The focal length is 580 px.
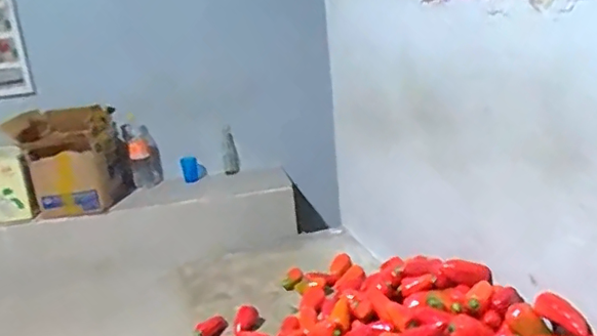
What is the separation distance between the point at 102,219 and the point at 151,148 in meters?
0.39

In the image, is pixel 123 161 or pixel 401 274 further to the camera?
pixel 123 161

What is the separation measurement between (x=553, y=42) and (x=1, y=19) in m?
2.21

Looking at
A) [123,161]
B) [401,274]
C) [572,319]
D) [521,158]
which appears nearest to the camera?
[572,319]

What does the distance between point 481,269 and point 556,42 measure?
0.35 metres

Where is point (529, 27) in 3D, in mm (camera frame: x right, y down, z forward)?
(288, -174, 708)

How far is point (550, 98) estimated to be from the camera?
69.3 cm

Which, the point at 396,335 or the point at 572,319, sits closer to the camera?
the point at 572,319

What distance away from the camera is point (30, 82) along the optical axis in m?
2.43

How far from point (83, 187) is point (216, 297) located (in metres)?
1.26

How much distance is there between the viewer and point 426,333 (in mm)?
757

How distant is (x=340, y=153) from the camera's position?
148.2 centimetres

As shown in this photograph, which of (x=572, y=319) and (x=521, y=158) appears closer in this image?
(x=572, y=319)

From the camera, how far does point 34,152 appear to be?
84.33 inches

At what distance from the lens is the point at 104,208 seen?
2.31 metres

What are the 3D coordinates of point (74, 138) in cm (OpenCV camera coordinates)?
(-81.5, -10.3, 218.6)

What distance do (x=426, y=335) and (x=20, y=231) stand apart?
1900mm

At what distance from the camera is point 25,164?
2121mm

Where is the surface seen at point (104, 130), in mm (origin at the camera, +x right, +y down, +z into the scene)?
(-738, -139, 2279)

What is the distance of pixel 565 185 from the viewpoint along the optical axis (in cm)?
68.9

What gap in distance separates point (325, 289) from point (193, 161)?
1.66 meters

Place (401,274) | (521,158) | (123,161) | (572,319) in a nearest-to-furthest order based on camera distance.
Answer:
1. (572,319)
2. (521,158)
3. (401,274)
4. (123,161)

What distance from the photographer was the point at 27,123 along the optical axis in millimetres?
2157
